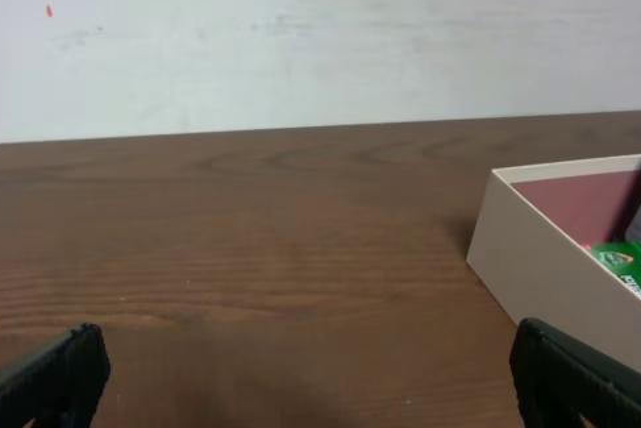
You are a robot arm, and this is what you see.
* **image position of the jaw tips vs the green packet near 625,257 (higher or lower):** Lower.
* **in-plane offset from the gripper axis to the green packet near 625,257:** Right by 25.1 cm and down by 11.6 cm.
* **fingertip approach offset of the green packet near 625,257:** 19.9 cm.
